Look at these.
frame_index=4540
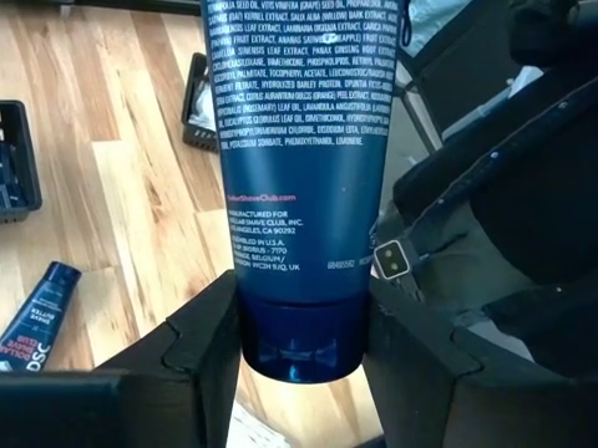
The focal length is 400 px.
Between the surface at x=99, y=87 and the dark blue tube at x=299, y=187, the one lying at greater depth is the surface at x=99, y=87.
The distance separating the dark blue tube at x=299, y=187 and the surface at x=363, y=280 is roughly 2.7 cm.
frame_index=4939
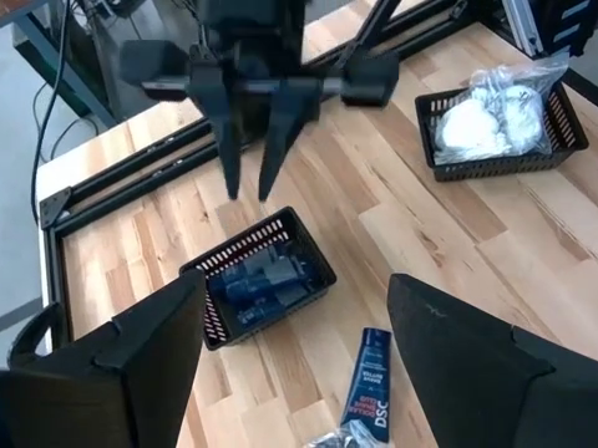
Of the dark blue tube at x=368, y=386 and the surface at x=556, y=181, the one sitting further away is the surface at x=556, y=181.
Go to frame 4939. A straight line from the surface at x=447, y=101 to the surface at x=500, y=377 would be 51.1 cm long.
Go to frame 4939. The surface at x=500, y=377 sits 6.6 cm from the camera.
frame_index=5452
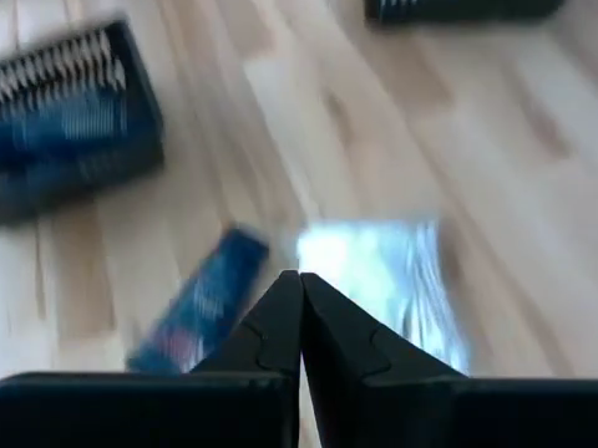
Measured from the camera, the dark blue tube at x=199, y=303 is 22.0 cm away.
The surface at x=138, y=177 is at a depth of 27.6 cm.
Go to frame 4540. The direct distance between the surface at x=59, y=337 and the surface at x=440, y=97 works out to 232.0 cm.
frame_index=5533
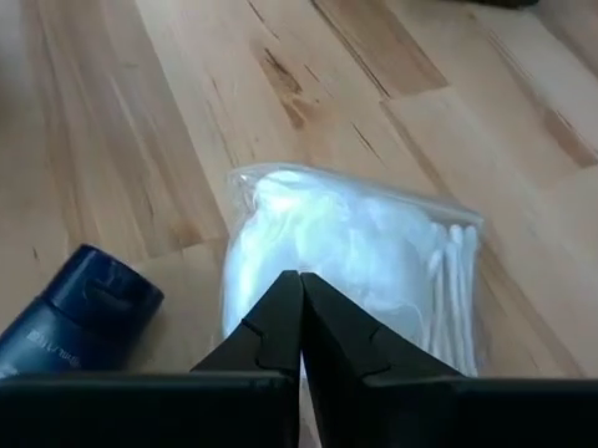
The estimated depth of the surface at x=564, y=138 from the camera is 20.6 cm.
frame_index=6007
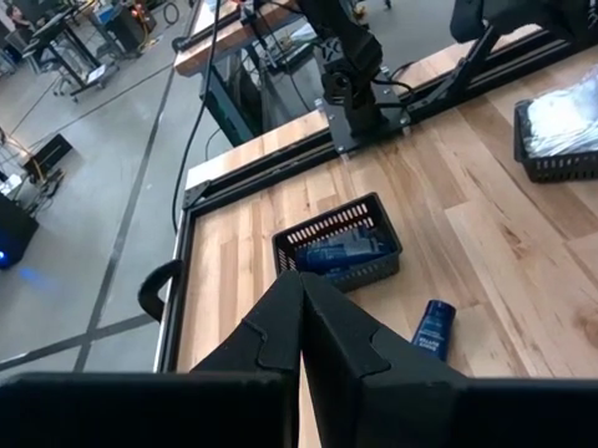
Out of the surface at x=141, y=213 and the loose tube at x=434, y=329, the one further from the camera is the surface at x=141, y=213.
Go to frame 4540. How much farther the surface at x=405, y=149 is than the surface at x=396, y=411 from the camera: 211.0 cm.
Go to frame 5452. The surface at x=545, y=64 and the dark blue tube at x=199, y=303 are 29.4 cm apart.
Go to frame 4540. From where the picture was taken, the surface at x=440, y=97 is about 228.6 cm away.
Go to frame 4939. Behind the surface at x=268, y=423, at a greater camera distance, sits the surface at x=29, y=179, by 168.1 cm.
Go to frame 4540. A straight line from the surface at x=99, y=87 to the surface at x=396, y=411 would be 50.0 cm long.
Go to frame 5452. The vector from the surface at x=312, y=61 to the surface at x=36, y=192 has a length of 21.8 cm.
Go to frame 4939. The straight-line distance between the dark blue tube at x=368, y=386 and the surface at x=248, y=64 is 31.7 cm.
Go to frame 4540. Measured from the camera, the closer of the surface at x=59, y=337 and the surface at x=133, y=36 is the surface at x=59, y=337.
